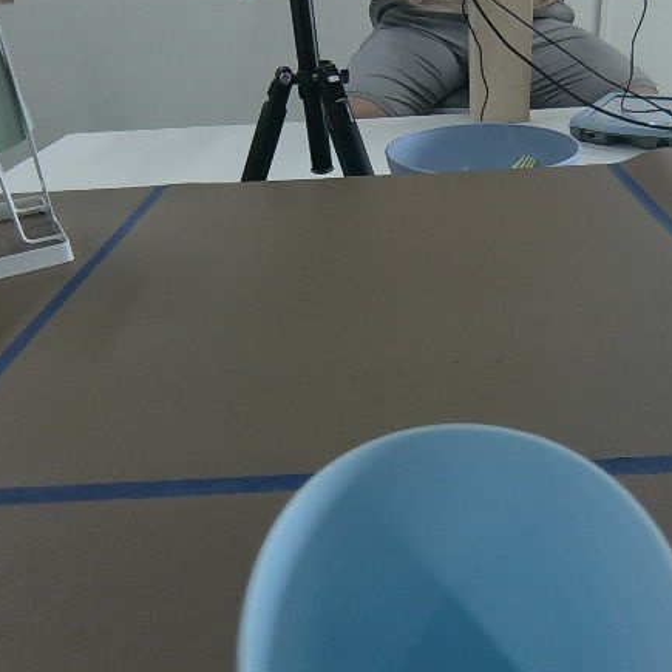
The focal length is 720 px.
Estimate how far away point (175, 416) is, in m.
0.333
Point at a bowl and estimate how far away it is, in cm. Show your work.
Pixel: (456, 147)
Edges: (386, 152), (576, 141)
Span in pixels = sqrt((576 - 386)^2 + (152 - 141)^2) = 190 px
Real span ≈ 19.6 cm
Depth = focal length * real span / span in pixels = 720 * 19.6 / 190 = 74.3 cm
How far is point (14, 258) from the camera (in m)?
0.480
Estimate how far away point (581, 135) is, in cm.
107.9
